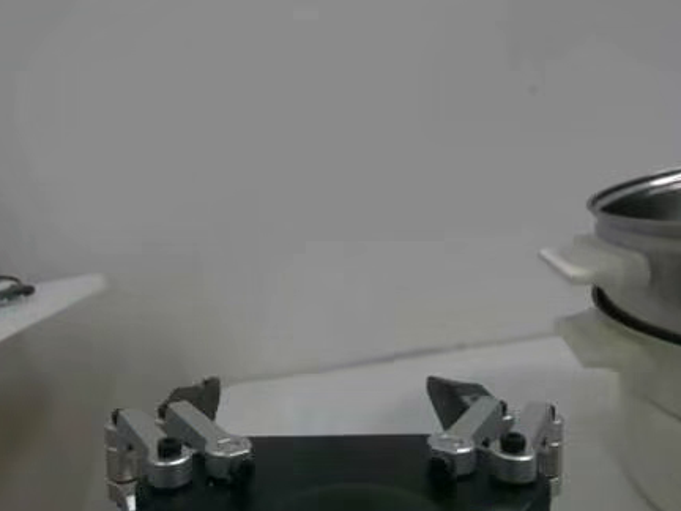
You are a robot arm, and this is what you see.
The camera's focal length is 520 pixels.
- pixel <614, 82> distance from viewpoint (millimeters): 655
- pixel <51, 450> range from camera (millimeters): 808
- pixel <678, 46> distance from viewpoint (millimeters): 643
